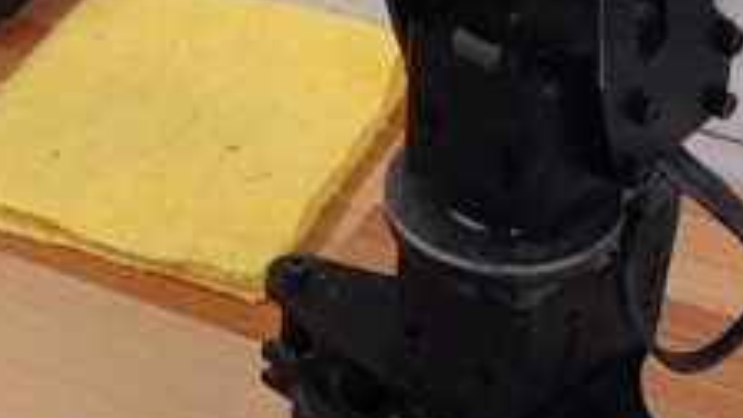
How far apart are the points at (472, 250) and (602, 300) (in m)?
0.037
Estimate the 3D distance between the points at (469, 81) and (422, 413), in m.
0.071
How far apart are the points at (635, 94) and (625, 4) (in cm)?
2.0
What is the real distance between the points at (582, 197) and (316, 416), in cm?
8.0
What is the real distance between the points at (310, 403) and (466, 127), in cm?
8.3
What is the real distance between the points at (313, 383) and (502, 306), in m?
0.064
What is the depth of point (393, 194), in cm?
33.0
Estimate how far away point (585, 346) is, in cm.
35.3
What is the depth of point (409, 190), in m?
0.331
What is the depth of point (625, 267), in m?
0.349
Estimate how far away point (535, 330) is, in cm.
33.5
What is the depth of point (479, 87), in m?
0.308
